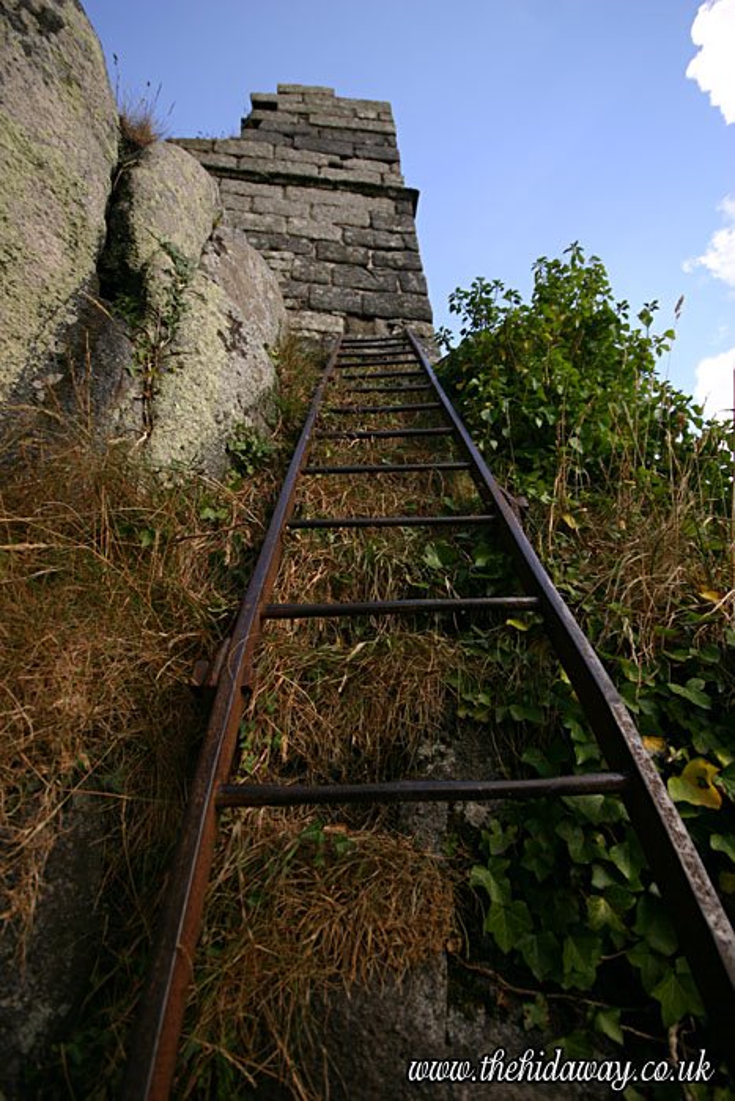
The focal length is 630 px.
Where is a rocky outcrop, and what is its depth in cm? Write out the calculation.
Location: (219, 356)
Edge pixels: (188, 466), (244, 236)
Span in pixels = √((244 − 188)² + (466 − 236)²) = 237 px
Physical span ≈ 184.5 cm
Depth = focal length × physical span / span in pixels = 630 × 184.5 / 237 = 490.4 cm
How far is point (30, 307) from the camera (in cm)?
373.5
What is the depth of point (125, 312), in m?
4.352
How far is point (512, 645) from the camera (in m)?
3.298
